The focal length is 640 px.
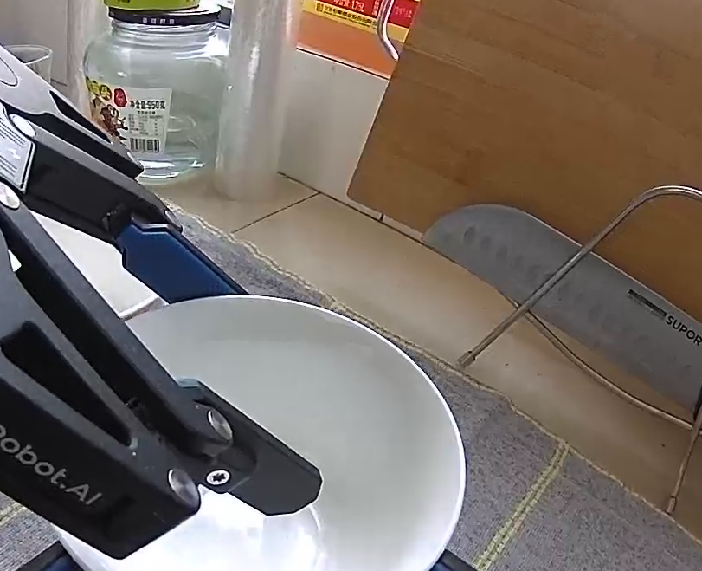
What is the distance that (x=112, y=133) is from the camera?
0.447 m

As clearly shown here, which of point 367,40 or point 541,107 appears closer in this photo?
point 541,107

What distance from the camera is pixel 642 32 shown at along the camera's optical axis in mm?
302

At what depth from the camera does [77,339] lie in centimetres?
10.4

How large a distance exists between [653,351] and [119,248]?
0.266 m

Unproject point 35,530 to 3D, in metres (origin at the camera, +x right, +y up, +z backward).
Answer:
(-0.122, -0.093, -0.216)

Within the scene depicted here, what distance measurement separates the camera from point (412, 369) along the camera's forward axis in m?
0.171

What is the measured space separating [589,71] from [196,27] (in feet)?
0.876

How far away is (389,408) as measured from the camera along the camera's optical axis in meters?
0.171

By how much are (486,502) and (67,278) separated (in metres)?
0.232

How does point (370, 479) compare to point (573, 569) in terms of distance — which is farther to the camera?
point (573, 569)

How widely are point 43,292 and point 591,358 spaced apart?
0.360m

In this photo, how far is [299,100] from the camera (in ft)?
1.579

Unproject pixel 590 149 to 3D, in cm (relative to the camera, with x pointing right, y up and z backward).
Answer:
(12.8, 7.5, -32.2)

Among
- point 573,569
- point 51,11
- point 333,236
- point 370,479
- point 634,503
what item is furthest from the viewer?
point 51,11

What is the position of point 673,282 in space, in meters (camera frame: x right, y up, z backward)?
(0.167, 0.008, -0.306)

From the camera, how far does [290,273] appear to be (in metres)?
0.393

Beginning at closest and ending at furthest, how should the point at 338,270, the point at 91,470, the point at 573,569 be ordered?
the point at 91,470
the point at 573,569
the point at 338,270

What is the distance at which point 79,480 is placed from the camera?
0.278 ft

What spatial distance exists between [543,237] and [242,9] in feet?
0.796

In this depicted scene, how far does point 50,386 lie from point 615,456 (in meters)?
0.317

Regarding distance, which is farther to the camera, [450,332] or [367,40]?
[367,40]

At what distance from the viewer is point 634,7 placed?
30.1 cm
